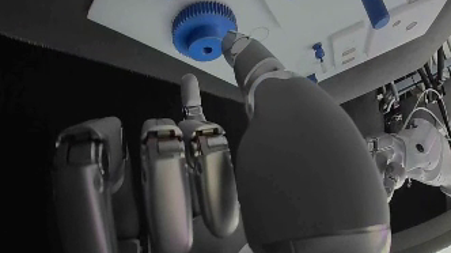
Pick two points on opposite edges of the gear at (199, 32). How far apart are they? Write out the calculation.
Physical size ≈ 4.5 cm
Opposite edges: (186, 56), (216, 3)
Size in pixels = sqrt((216 - 186)^2 + (56 - 3)^2) = 61 px
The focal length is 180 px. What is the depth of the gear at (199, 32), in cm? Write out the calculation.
Distance = focal length * physical size / size in pixels = 180 * 4.5 / 61 = 13.3 cm
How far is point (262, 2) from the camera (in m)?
0.15
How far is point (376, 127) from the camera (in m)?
1.20
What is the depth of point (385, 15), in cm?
10.6
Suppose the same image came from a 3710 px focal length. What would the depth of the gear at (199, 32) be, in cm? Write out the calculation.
Distance = focal length * physical size / size in pixels = 3710 * 4.5 / 61 = 273.7 cm
